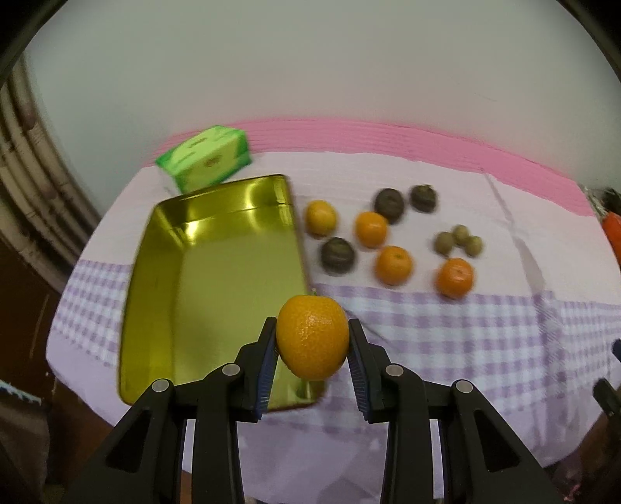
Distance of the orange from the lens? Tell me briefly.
It's roughly 3.8 inches from the lens.
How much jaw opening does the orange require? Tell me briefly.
Close to 1.3 inches.
